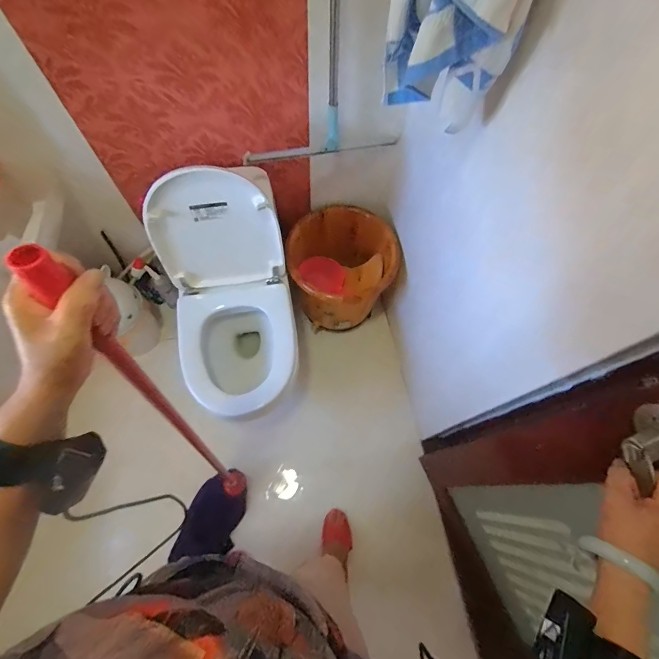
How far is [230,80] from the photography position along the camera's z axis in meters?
0.939

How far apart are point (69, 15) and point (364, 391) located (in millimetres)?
1359

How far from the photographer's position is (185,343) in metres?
1.071

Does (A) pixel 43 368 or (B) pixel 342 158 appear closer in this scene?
(A) pixel 43 368

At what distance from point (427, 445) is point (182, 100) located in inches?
52.00

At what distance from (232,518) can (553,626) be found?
1.096 metres

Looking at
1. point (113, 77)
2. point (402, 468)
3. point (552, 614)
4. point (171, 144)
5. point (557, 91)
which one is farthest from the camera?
point (402, 468)

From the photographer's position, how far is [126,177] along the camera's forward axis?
1.097 m

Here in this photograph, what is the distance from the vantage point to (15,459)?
0.984ft

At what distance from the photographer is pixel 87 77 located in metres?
0.860

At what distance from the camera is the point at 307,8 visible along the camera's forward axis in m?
0.770

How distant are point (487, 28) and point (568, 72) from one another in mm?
136

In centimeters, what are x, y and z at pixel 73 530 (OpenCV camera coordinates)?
(-66.2, 51.9, 92.8)

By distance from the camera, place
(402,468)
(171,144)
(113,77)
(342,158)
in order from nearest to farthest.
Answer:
(113,77), (171,144), (342,158), (402,468)

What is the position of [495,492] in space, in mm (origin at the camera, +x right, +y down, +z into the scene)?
(476, 467, 1022)

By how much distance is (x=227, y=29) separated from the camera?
83.7 centimetres

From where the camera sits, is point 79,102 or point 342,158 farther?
point 342,158

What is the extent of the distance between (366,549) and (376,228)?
1.179 metres

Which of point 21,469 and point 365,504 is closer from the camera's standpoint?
point 21,469

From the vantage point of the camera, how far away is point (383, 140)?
108.0 cm

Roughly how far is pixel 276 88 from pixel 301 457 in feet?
4.159

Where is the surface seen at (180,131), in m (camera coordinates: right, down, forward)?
(-0.429, -0.572, 1.020)

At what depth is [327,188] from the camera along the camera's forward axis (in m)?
1.250
